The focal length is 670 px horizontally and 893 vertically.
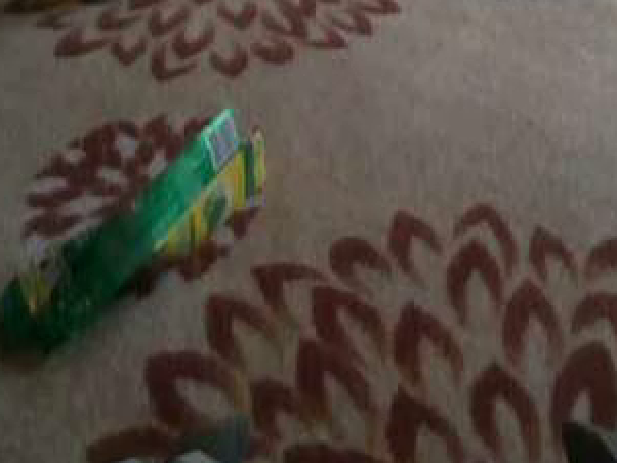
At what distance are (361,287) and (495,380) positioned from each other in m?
0.12

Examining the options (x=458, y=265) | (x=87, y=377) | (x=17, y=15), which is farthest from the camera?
(x=17, y=15)

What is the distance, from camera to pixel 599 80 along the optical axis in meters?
0.74

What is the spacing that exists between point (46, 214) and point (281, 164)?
211 mm

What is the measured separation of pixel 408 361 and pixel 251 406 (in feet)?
0.39

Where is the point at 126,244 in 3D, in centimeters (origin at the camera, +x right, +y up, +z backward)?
(-13.3, -0.7, -51.1)

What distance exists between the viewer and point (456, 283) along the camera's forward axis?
21.35 inches

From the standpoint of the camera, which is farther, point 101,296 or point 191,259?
point 191,259

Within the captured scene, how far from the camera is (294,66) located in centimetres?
76.4

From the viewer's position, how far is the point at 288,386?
1.584ft

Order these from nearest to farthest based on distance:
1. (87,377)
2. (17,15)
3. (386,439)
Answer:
(386,439) → (87,377) → (17,15)

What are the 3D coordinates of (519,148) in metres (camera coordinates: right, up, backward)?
(0.216, 0.063, -0.657)

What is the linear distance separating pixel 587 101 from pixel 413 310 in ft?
1.09

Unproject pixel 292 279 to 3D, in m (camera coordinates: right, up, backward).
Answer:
(-0.011, -0.029, -0.551)

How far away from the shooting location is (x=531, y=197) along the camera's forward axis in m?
0.61

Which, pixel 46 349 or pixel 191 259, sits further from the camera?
pixel 191 259

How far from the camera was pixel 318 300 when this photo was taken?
1.759ft

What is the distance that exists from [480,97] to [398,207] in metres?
0.18

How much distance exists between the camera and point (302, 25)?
2.710 feet

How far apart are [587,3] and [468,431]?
600 millimetres

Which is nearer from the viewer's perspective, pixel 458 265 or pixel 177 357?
pixel 177 357

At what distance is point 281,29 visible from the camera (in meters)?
0.82

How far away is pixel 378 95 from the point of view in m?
0.72
